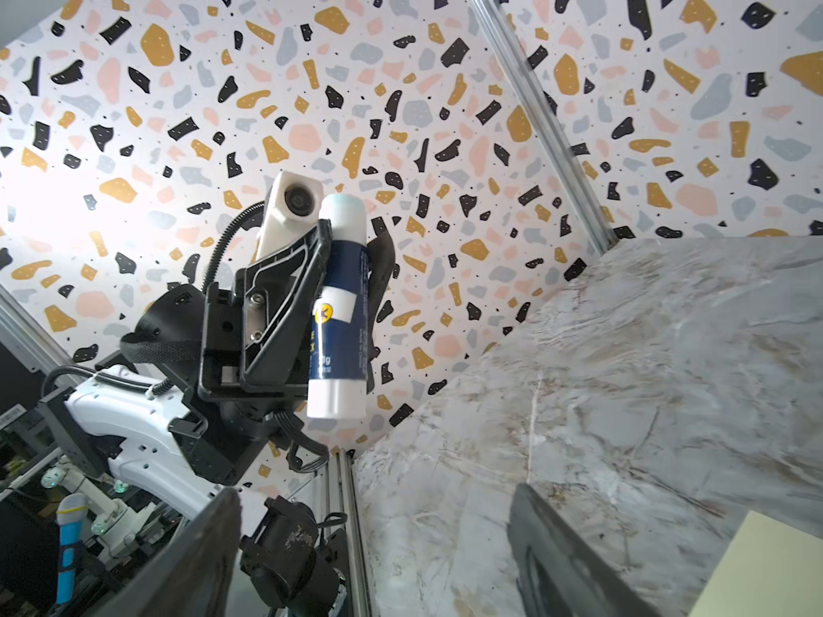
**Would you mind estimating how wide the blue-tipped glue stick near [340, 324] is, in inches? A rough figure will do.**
Just about 1 inch.

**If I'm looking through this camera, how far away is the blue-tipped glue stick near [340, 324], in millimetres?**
145 millimetres from the camera.

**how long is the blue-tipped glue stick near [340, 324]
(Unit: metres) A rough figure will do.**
close to 0.09 metres

